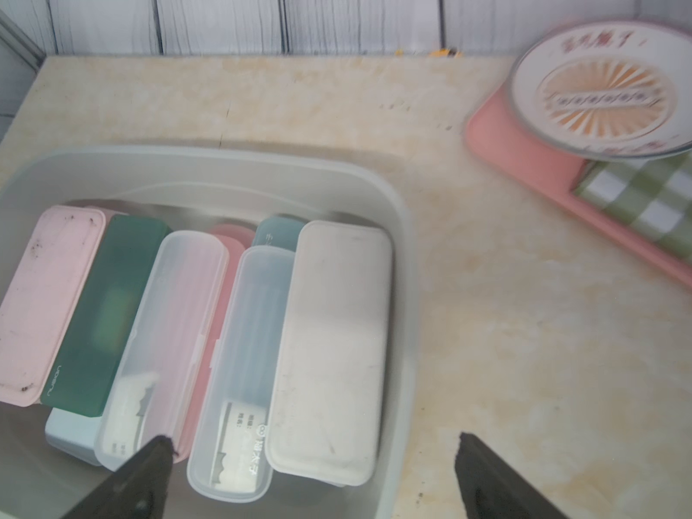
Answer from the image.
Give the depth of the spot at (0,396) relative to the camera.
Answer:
0.247 meters
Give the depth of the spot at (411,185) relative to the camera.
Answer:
0.359 meters
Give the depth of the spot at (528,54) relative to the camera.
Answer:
0.386 meters
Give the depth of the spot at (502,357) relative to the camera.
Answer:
0.294 meters
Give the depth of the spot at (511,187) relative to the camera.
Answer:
0.351 meters
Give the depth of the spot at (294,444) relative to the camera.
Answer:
0.218 meters
